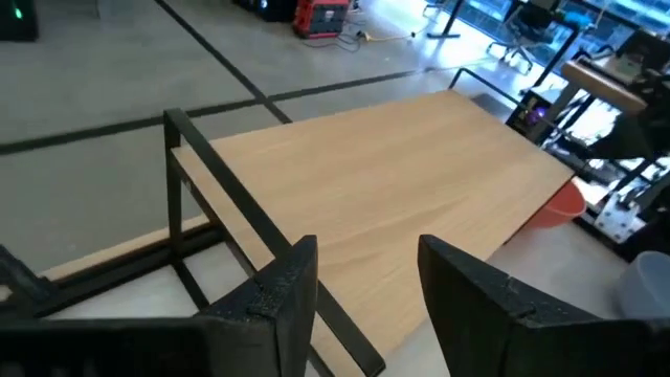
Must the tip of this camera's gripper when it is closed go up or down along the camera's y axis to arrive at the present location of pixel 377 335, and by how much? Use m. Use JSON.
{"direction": "down", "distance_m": 0.066}

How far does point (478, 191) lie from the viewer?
34.6 cm

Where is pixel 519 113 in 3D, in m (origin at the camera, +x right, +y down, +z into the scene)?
(1.297, -0.554, 2.402)

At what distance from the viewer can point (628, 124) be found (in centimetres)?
45.9

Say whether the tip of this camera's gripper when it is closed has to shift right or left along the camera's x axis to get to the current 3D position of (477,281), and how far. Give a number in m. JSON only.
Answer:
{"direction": "right", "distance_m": 0.020}

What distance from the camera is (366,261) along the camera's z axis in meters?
0.237

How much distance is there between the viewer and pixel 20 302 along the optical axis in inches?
10.47

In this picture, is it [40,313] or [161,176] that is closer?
[40,313]

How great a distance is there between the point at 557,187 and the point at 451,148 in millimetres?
133

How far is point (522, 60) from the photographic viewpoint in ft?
13.174

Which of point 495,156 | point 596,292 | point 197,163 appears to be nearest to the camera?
point 197,163

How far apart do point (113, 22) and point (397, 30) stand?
2.735 metres

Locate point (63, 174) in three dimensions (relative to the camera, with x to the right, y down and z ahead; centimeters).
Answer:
(-105.6, -6.5, 129.0)

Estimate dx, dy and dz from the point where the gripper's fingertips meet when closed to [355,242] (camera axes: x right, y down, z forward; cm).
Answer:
(0.3, 1.8, 13.6)

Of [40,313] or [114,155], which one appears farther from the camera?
[114,155]

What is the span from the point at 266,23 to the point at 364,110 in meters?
2.981

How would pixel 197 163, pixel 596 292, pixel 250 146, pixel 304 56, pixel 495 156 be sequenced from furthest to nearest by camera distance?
pixel 304 56 → pixel 596 292 → pixel 495 156 → pixel 250 146 → pixel 197 163

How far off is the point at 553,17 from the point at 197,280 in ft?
13.018

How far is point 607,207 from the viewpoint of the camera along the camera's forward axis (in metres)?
0.653

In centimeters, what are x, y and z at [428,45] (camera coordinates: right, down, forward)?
(106.3, -170.6, 395.2)

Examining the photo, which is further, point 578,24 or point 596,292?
point 578,24

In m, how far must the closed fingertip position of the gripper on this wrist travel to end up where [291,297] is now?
0.046

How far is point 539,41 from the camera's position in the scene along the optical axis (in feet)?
11.757

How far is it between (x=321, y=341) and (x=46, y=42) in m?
2.437

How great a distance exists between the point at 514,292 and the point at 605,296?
2.032 ft

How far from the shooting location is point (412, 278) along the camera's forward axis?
0.241m

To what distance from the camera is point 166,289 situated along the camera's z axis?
32.6 centimetres
